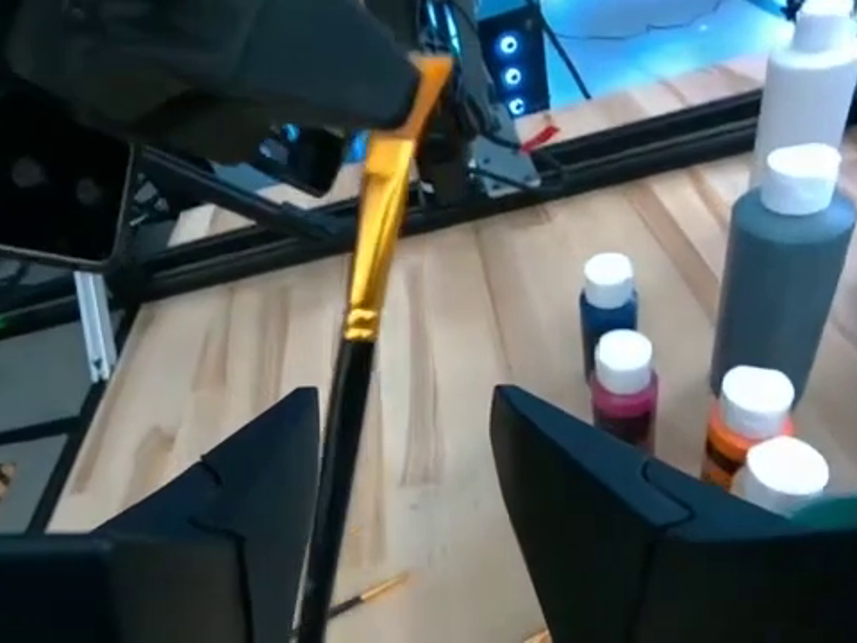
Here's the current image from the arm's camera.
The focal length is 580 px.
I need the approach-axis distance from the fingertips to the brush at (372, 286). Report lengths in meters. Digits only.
0.01
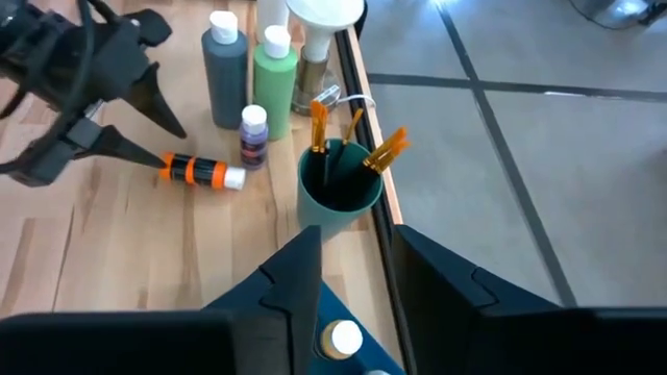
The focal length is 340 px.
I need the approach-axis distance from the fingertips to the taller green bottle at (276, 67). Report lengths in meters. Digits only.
0.29
